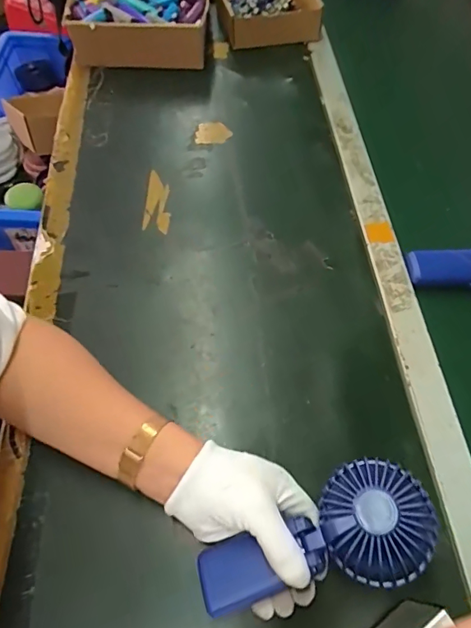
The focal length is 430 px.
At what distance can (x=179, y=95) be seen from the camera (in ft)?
2.131

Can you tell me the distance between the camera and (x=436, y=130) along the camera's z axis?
1162 mm

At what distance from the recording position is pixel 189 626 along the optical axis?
35.1 cm

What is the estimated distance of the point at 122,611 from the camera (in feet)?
1.182

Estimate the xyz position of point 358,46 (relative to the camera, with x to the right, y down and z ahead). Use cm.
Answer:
(29.7, -65.0, 99.4)

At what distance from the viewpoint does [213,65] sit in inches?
26.92

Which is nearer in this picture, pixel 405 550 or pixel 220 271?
pixel 405 550

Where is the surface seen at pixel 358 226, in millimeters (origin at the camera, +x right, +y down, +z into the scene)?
(156, -112, 533)

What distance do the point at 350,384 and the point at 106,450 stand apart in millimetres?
241

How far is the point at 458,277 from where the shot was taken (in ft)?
1.605

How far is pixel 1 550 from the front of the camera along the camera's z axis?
1.238ft

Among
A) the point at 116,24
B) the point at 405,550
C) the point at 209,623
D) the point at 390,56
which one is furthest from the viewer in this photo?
the point at 390,56

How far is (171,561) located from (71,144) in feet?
1.672

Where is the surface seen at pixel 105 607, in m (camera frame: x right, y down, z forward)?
(-0.103, 0.233, 0.362)

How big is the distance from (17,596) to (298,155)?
0.557 metres

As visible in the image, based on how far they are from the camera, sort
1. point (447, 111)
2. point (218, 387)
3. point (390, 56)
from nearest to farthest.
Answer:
point (218, 387) < point (390, 56) < point (447, 111)

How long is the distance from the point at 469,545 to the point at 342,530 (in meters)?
0.140

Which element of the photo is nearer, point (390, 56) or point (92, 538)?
point (92, 538)

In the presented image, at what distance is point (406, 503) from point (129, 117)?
588 mm

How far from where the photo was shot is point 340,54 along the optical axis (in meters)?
1.004

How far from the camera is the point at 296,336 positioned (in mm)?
466

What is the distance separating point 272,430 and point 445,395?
179 mm

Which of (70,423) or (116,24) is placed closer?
(70,423)
